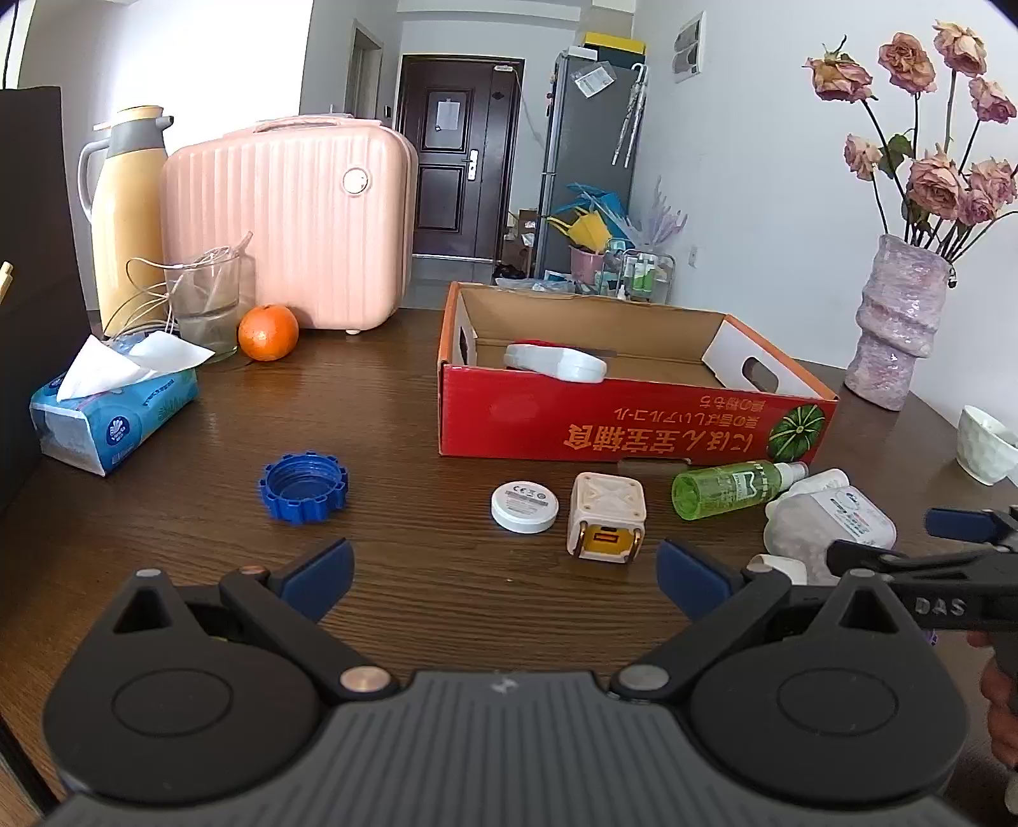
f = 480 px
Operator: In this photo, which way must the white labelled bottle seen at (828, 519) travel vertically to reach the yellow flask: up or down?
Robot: up
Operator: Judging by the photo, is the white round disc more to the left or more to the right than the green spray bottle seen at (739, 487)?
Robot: left
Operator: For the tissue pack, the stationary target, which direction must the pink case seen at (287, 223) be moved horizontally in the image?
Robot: left
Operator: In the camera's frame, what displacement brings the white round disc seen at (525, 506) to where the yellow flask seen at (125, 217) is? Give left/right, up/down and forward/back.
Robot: left: 48.8 centimeters, up: 30.8 centimeters and forward: 12.4 centimeters
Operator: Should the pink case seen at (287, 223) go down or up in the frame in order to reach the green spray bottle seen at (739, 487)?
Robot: down
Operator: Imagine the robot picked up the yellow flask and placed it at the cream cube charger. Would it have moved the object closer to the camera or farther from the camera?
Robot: closer
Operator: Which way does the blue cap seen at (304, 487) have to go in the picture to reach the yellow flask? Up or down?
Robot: up
